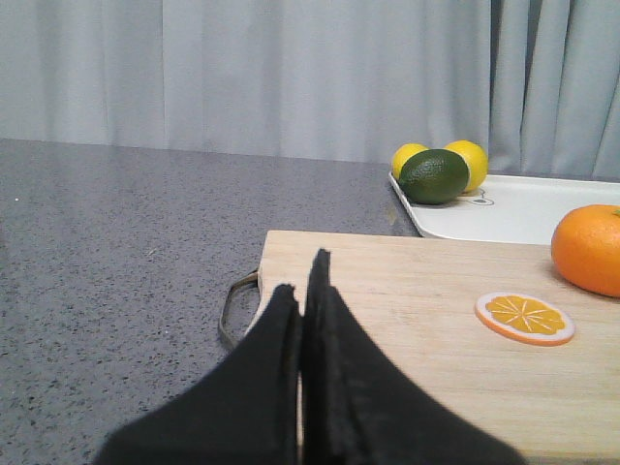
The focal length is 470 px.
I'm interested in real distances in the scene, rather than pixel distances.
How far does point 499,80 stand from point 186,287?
60.2 centimetres

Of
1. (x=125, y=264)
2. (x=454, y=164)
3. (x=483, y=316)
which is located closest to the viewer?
(x=483, y=316)

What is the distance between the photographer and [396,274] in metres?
0.348

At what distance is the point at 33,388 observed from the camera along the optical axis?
0.235 m

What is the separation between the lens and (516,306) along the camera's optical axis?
308mm

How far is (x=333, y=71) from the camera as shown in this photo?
2.356 ft

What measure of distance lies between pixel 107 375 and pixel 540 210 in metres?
0.504

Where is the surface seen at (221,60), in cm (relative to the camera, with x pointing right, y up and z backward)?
(-13.2, 22.1, -70.1)

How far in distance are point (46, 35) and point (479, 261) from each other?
651mm

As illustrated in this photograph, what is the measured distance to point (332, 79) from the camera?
2.369 ft

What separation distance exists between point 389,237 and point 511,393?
0.194 m

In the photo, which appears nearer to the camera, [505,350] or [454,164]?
[505,350]

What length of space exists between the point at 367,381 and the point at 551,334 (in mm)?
249

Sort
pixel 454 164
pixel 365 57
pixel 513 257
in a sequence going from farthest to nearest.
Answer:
pixel 365 57, pixel 454 164, pixel 513 257

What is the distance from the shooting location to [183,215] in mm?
480

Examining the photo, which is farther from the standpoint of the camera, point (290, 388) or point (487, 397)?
point (487, 397)

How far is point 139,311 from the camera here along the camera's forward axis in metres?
0.307

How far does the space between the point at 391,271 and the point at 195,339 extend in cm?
14.9

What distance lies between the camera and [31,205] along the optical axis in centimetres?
47.8

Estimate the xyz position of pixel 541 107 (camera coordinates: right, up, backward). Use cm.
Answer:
(36.2, 16.3, -75.3)

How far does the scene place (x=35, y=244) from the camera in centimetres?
39.3

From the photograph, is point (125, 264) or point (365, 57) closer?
point (125, 264)

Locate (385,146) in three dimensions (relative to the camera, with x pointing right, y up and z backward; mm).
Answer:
(119, 103, -764)
